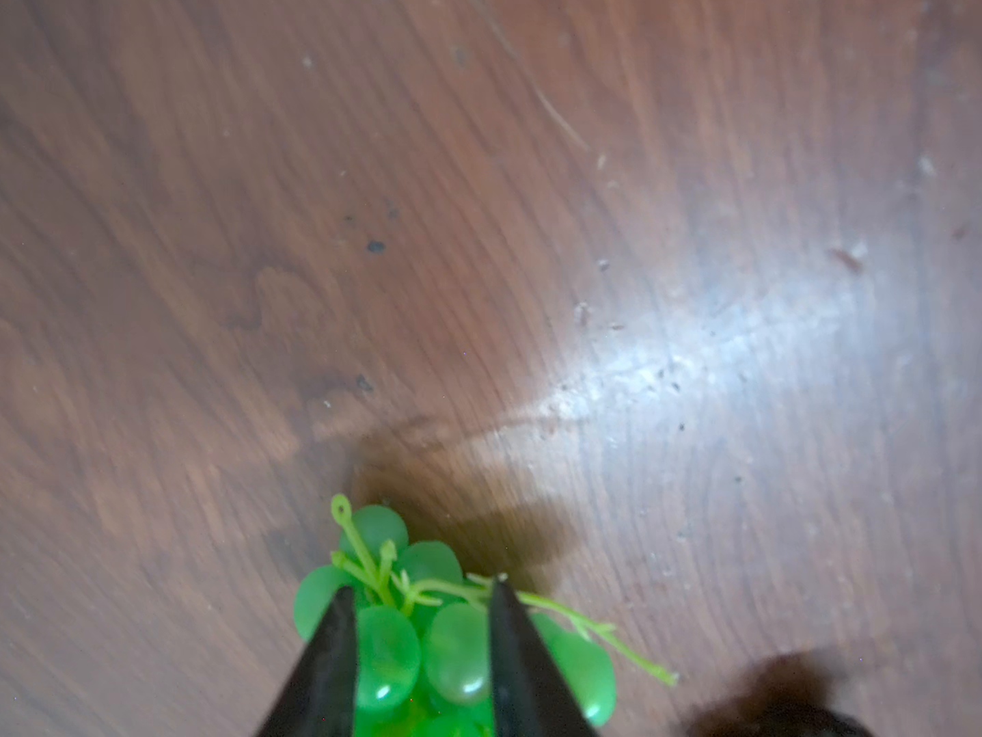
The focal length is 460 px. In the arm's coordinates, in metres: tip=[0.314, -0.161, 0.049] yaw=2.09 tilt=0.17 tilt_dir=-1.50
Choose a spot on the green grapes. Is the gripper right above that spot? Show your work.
Green grapes: at (391, 655)
Where the gripper would land: (443, 485)
Offset right in the picture: about -0.006 m
Offset up in the picture: about -0.013 m
Picture right, in the arm's axes = (cos(yaw), sin(yaw)) = (cos(2.09), sin(2.09)) = (-0.496, 0.868)
Picture up, in the arm's axes = (-sin(yaw), cos(yaw)) = (-0.868, -0.496)
Move = offset right * picture right + offset up * picture up = -0.006 * (-0.496, 0.868) + (-0.013) * (-0.868, -0.496) = (0.014, 0.001) m
Target = tip + move = (0.314, -0.161) + (0.014, 0.001) = (0.328, -0.160) m
Length of the move = sqrt(0.014^2 + 0.001^2) = 0.014 m
Lined up (within 0.02 m)? 0.014 < 0.02, so yes
